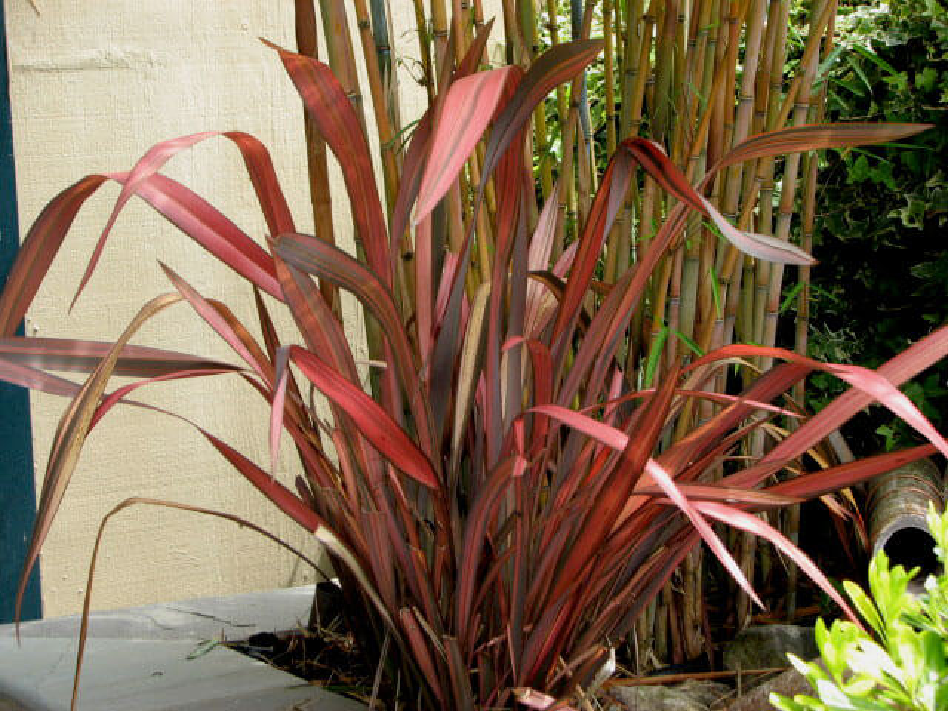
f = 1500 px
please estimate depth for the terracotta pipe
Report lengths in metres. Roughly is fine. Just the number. 2.1
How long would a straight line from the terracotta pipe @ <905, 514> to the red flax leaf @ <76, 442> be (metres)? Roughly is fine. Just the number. 1.2
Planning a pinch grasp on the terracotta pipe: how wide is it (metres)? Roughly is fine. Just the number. 0.1
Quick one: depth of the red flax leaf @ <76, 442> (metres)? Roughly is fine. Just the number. 1.5
